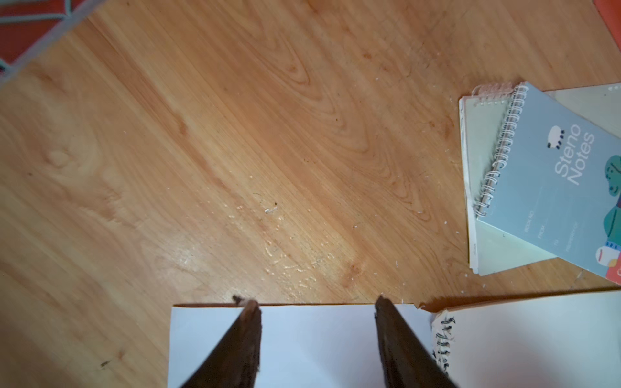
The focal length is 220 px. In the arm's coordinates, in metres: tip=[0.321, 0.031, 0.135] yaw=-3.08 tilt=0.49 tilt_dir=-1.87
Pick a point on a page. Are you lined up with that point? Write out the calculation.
Page: pixel (320, 348)
Where the gripper would land: (290, 241)
Error right in the picture ≈ 0.030 m
Error up in the picture ≈ -0.105 m
Picture right, in the arm's axes = (cos(yaw), sin(yaw)) = (cos(-3.08), sin(-3.08)) = (-0.998, -0.062)
Picture up, in the arm's axes = (-sin(yaw), cos(yaw)) = (0.062, -0.998)
Move = error right * picture right + error up * picture up = 0.030 * (-0.998, -0.062) + (-0.105) * (0.062, -0.998) = (-0.036, 0.103) m
Goal = tip + move = (0.321, 0.031) + (-0.036, 0.103) = (0.285, 0.134) m
Distance to move = sqrt((-0.036)^2 + 0.103^2) = 0.109 m
Lined up (within 0.02 m)? 0.109 >= 0.02, so no
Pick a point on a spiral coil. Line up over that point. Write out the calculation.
Spiral coil: pixel (516, 104)
Where the gripper would land: (290, 241)
Error right in the picture ≈ 0.254 m
Error up in the picture ≈ 0.136 m
Picture right, in the arm's axes = (cos(yaw), sin(yaw)) = (cos(-3.08), sin(-3.08)) = (-0.998, -0.062)
Picture up, in the arm's axes = (-sin(yaw), cos(yaw)) = (0.062, -0.998)
Move = error right * picture right + error up * picture up = 0.254 * (-0.998, -0.062) + 0.136 * (0.062, -0.998) = (-0.245, -0.151) m
Goal = tip + move = (0.321, 0.031) + (-0.245, -0.151) = (0.076, -0.120) m
Distance to move = sqrt((-0.245)^2 + (-0.151)^2) = 0.288 m
Lined up before the move (within 0.02 m)? 0.288 >= 0.02, so no
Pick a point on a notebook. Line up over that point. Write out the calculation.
Notebook: pixel (499, 252)
Where the gripper would land: (290, 241)
Error right in the picture ≈ 0.237 m
Error up in the picture ≈ -0.023 m
Picture right, in the arm's axes = (cos(yaw), sin(yaw)) = (cos(-3.08), sin(-3.08)) = (-0.998, -0.062)
Picture up, in the arm's axes = (-sin(yaw), cos(yaw)) = (0.062, -0.998)
Move = error right * picture right + error up * picture up = 0.237 * (-0.998, -0.062) + (-0.023) * (0.062, -0.998) = (-0.238, 0.008) m
Goal = tip + move = (0.321, 0.031) + (-0.238, 0.008) = (0.083, 0.039) m
Distance to move = sqrt((-0.238)^2 + 0.008^2) = 0.238 m
Lined up before the move (within 0.02 m)? 0.238 >= 0.02, so no
